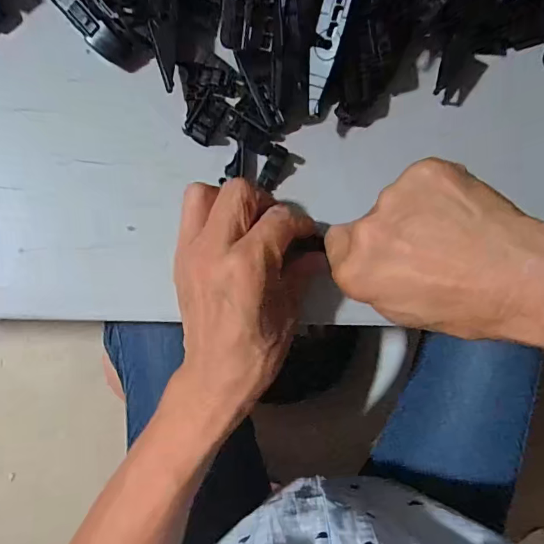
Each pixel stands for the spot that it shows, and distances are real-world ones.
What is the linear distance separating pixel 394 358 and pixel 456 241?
0.477 metres

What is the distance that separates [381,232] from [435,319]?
4.9cm

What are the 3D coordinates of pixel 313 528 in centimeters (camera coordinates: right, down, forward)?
(2.7, 16.3, 27.4)

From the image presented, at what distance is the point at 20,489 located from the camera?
767 millimetres

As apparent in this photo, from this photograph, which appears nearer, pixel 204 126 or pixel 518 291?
pixel 518 291

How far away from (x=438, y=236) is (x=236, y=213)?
101mm

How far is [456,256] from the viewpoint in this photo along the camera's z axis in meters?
0.196

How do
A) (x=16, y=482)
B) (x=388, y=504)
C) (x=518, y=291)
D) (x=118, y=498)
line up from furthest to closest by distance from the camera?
1. (x=16, y=482)
2. (x=388, y=504)
3. (x=118, y=498)
4. (x=518, y=291)

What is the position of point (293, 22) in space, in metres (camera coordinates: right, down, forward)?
(0.013, -0.142, 0.258)

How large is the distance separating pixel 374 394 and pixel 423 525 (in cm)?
36.4

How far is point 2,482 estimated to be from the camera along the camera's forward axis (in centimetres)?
75.6

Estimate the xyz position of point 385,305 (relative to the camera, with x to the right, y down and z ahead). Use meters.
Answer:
(0.055, 0.016, 0.211)

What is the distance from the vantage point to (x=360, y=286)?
21.2cm

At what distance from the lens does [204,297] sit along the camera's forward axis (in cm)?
22.6

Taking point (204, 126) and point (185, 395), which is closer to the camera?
point (185, 395)

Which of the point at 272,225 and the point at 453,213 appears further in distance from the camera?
the point at 272,225

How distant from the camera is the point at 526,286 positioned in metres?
0.186

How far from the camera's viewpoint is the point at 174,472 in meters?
0.246

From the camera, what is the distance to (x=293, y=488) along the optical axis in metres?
0.356

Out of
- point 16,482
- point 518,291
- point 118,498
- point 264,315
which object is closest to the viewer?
point 518,291

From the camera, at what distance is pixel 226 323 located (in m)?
0.226

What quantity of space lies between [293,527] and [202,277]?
17.9 cm

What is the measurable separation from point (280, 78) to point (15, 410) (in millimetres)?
776
